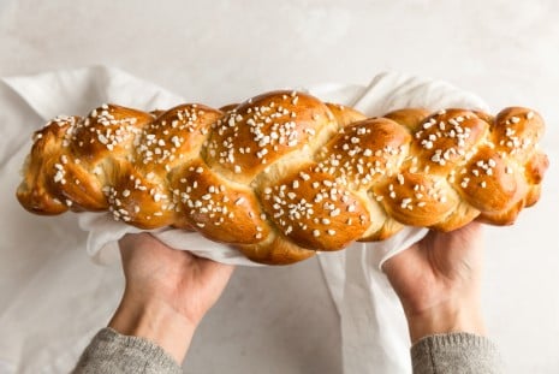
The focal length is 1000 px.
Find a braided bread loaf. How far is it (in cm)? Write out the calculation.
Pixel: (287, 171)
Opposite edges: (24, 171), (543, 171)
Size in pixels = 543 - 24 = 519 px
Actual size: about 37.0 cm
Distance from the camera = focal length * actual size / size in pixels = 1000 * 37.0 / 519 = 71.3 cm
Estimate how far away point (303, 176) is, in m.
0.698
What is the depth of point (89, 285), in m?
0.893
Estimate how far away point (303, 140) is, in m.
0.702
